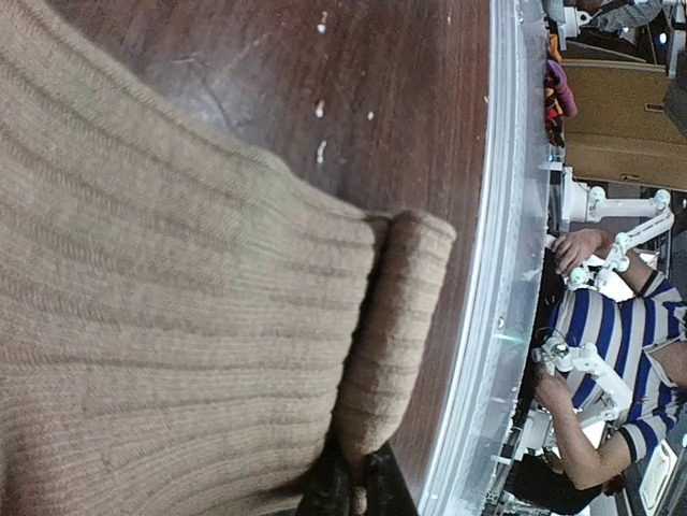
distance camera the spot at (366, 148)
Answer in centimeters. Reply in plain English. The spot at (366, 148) is at a depth of 9.1 cm.
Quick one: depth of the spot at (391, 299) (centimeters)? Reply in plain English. Looking through the camera, the spot at (391, 299) is about 8.2 cm away.
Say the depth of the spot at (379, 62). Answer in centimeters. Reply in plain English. The range from the camera to the spot at (379, 62) is 9.0 cm.
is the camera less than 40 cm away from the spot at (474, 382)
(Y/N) Y
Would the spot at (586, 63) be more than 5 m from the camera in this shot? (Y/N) N
